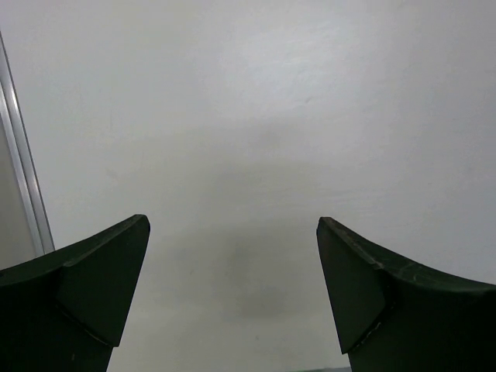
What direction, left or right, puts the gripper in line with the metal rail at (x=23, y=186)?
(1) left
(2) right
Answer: (1) left
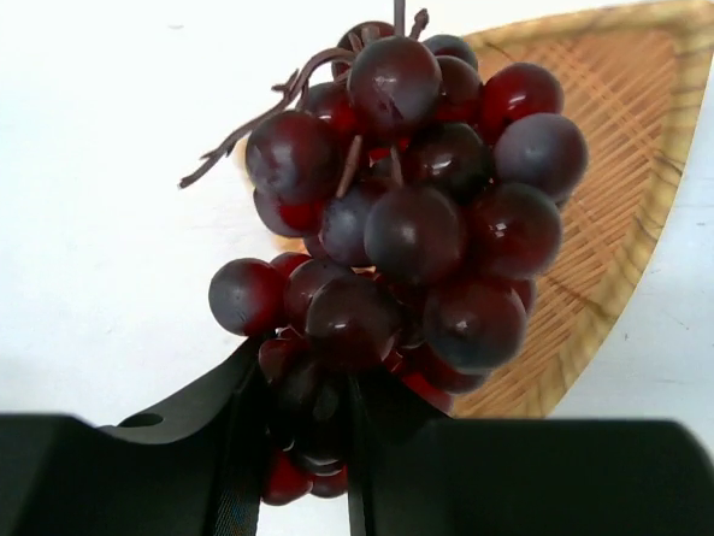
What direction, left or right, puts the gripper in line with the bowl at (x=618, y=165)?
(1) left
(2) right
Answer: (2) right
